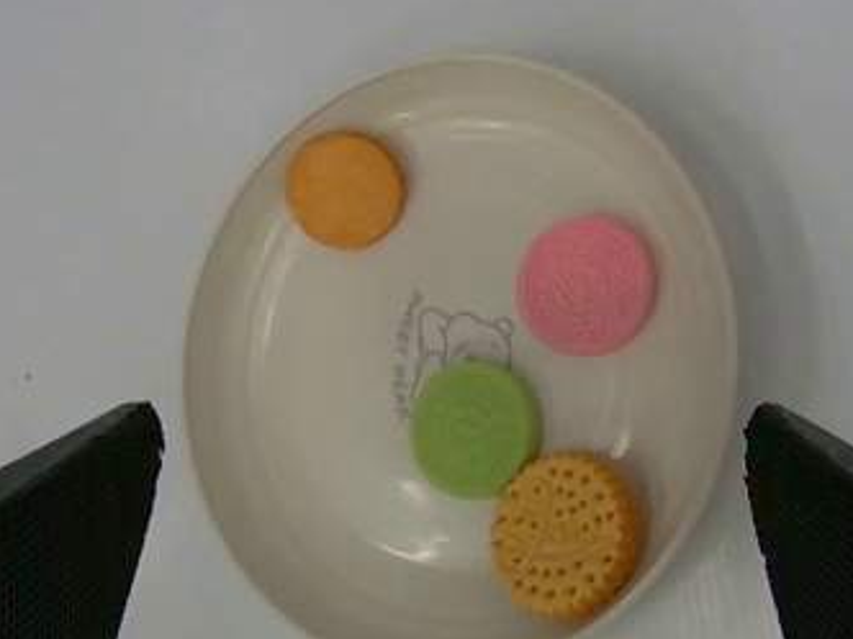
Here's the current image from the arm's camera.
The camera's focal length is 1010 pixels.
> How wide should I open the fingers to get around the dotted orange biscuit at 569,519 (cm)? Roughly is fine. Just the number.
4
